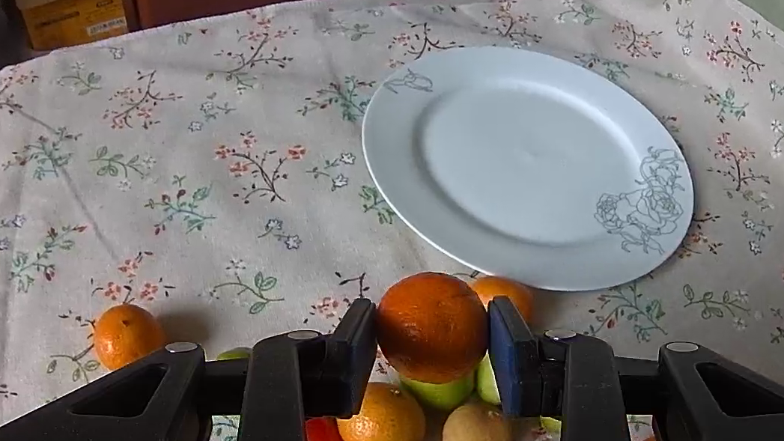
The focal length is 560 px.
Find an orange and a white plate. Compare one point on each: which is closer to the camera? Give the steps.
Orange: pixel (433, 326), depth ≈ 13.8 cm
White plate: pixel (516, 161), depth ≈ 33.4 cm
Comparison: 13.8 < 33.4
Answer: orange
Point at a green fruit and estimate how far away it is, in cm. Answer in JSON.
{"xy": [445, 397], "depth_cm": 21.5}
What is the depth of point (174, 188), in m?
0.293
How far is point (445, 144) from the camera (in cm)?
33.4
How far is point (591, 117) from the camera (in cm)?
37.5
